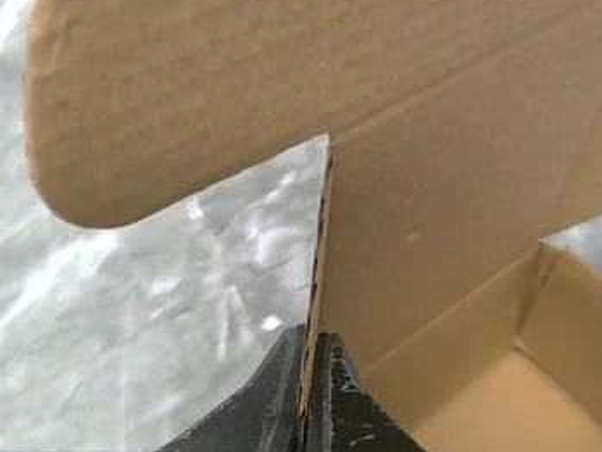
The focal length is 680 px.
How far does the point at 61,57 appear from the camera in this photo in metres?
0.070

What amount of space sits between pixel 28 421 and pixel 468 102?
18.2 cm

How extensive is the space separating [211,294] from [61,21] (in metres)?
0.198

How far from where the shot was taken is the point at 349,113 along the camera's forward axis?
105mm

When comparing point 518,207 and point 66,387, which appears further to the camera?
point 66,387

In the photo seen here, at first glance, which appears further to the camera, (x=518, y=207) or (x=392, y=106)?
(x=518, y=207)

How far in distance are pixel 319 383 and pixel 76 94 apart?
60mm

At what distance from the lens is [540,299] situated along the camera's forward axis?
0.237 metres

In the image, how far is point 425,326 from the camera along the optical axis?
0.192m

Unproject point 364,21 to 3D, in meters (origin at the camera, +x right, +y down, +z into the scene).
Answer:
(0.009, -0.028, 0.095)

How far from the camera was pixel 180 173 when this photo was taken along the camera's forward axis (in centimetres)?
8.8

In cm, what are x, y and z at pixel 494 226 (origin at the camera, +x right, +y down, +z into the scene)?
(5.2, 0.0, 17.8)

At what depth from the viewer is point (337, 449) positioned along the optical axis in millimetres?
82

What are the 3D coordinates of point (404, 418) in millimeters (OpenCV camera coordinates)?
(36, 67, 230)

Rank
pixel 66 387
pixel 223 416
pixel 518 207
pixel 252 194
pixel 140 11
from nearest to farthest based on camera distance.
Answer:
pixel 140 11, pixel 223 416, pixel 518 207, pixel 66 387, pixel 252 194

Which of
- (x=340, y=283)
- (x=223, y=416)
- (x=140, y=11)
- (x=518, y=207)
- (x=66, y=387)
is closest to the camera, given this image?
(x=140, y=11)

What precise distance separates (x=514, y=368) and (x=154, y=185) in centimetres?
20.2

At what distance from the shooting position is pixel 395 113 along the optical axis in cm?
11.3

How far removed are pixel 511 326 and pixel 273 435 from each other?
180mm

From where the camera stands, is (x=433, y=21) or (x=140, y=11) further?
(x=433, y=21)

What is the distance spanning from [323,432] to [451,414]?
0.561ft

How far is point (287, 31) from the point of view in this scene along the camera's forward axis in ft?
0.284

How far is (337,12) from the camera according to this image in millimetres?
90
